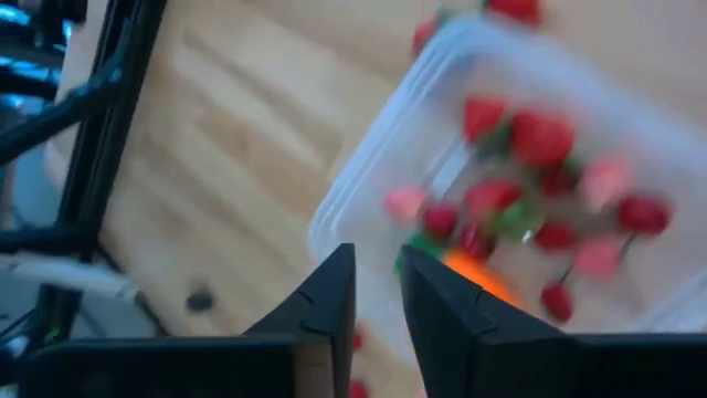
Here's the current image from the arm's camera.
Compared to the small red cherry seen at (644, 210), is the strawberry seen at (544, 133) down or up on screen?
up

gripper too close to the small red cherry. which way should it move sideways, left or right?
left

To align with the stationary gripper, must the strawberry seen at (544, 133) move right? Answer yes or no.
No.

